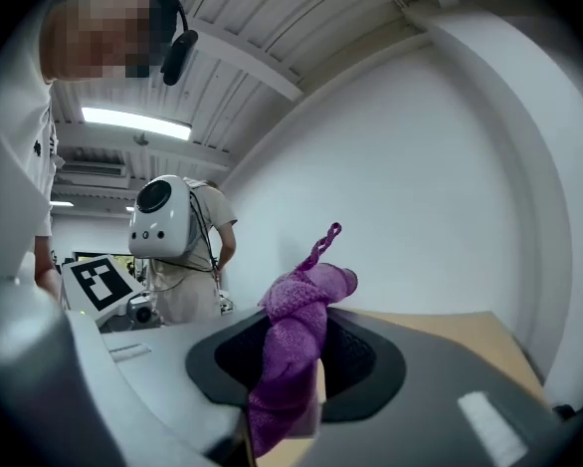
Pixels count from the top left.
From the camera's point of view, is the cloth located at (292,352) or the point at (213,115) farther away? The farther one is the point at (213,115).
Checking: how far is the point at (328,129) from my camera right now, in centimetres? The point at (328,129) sits about 106.1 cm away.
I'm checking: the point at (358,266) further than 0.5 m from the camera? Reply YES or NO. YES
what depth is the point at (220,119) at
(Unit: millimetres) 1617 mm, roughly.
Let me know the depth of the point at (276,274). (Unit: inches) The camera is 56.0 in from the point at (276,274).
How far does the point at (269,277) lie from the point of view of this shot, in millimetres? 1507 mm, roughly.
